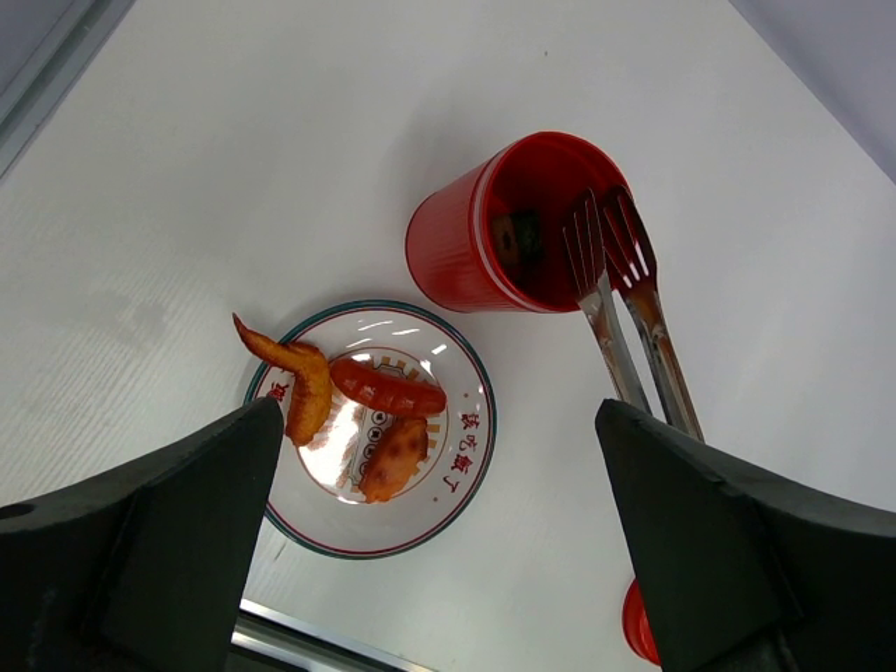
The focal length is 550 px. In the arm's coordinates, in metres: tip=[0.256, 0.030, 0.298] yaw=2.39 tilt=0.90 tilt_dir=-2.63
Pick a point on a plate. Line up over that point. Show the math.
Plate: at (318, 507)
Where the gripper would land: (316, 358)
Offset right in the picture ≈ 0.005 m
Offset up in the picture ≈ -0.116 m
Picture right, in the arm's axes = (cos(yaw), sin(yaw)) = (cos(2.39), sin(2.39)) = (-0.731, 0.683)
Picture up, in the arm's axes = (-sin(yaw), cos(yaw)) = (-0.683, -0.731)
Move = offset right * picture right + offset up * picture up = 0.005 * (-0.731, 0.683) + (-0.116) * (-0.683, -0.731) = (0.076, 0.088) m
Target = tip + move = (0.256, 0.030) + (0.076, 0.088) = (0.332, 0.118) m
Length of the move = sqrt(0.076^2 + 0.088^2) = 0.116 m
Lined up already (within 0.02 m)? 0.116 >= 0.02, so no
